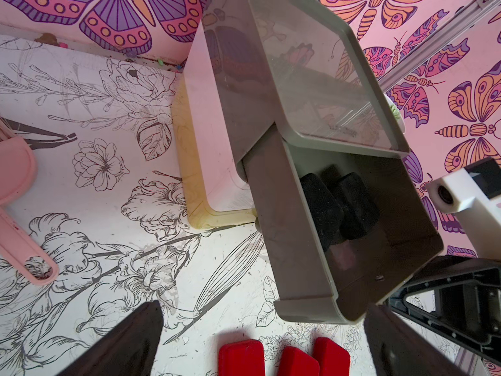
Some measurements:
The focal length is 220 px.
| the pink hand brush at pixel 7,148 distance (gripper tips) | 29.9 cm |
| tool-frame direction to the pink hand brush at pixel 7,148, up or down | up |
